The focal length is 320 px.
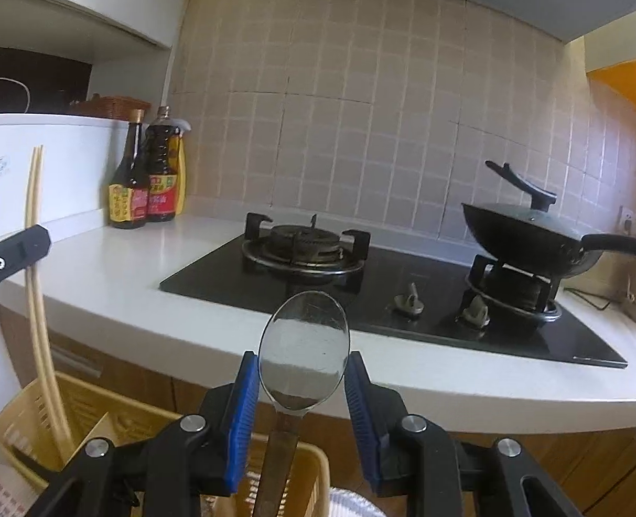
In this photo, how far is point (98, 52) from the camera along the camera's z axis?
0.653 m

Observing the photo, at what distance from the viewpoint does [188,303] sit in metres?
0.349

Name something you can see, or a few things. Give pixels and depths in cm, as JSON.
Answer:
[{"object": "chopsticks", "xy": [32, 280], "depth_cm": 13.3}, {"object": "metal spoon", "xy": [303, 358], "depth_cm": 13.2}, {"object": "covered black wok", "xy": [531, 243], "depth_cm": 43.4}, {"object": "white counter", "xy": [137, 280], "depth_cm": 38.4}, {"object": "black gas hob", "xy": [383, 291], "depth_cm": 47.4}]

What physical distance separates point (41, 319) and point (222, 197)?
754 mm

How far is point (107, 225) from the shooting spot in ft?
2.129

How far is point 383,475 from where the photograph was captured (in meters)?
0.060

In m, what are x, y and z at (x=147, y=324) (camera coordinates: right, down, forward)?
(-0.172, 0.064, 0.288)

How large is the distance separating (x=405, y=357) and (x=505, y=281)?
0.355 meters

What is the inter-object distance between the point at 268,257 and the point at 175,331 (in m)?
0.249

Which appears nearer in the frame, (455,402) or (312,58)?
(455,402)

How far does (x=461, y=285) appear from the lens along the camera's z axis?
564 millimetres

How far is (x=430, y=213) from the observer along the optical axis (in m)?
0.807

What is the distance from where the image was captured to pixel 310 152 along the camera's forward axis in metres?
0.802

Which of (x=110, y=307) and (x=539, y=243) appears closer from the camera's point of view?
(x=110, y=307)

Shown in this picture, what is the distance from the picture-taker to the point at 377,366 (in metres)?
0.287

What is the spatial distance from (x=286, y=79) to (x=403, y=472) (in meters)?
0.875

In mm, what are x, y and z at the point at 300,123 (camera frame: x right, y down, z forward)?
(-42, -350, 784)

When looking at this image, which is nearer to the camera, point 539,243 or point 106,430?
point 106,430
